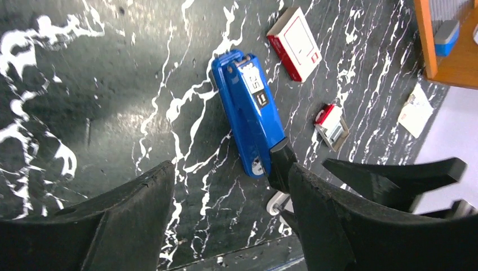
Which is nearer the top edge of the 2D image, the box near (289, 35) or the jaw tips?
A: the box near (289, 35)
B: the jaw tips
A
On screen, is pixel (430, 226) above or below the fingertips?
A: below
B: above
A
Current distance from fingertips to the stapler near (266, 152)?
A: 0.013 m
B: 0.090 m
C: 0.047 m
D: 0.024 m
B
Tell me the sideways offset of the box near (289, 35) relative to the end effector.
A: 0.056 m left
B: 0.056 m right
B
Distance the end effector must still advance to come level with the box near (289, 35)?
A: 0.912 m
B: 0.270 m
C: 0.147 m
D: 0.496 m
C
